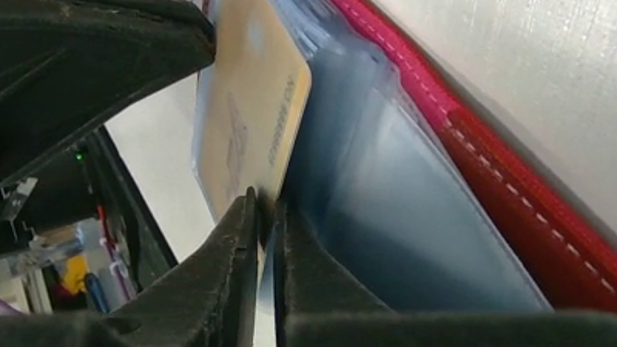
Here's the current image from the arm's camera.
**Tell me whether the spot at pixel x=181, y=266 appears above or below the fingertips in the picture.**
below

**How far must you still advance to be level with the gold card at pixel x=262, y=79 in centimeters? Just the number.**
1.4

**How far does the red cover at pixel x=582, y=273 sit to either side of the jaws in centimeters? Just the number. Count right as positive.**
+4.6

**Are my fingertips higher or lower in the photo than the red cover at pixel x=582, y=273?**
higher

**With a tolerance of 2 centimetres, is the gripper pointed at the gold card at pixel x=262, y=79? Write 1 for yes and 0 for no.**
0

